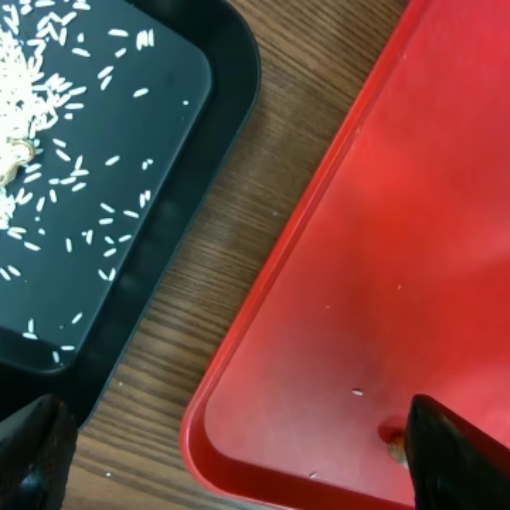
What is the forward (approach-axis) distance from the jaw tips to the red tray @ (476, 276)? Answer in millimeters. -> around 158 mm
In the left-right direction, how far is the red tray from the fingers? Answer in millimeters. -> 135 mm to the right
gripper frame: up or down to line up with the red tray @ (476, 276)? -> down
